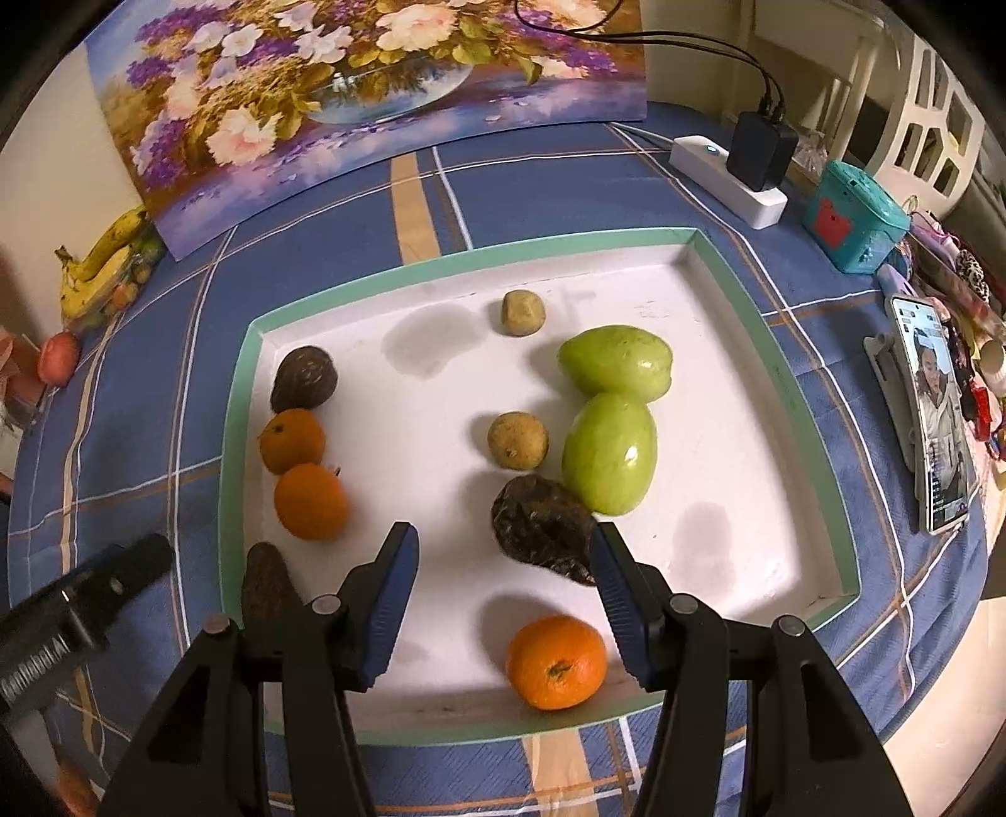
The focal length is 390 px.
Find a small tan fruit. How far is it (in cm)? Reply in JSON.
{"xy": [519, 438], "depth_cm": 15.8}
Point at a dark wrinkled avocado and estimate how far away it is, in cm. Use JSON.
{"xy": [305, 376], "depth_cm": 17.7}
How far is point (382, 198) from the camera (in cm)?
27.2
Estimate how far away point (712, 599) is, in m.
0.144
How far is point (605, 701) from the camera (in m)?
0.122
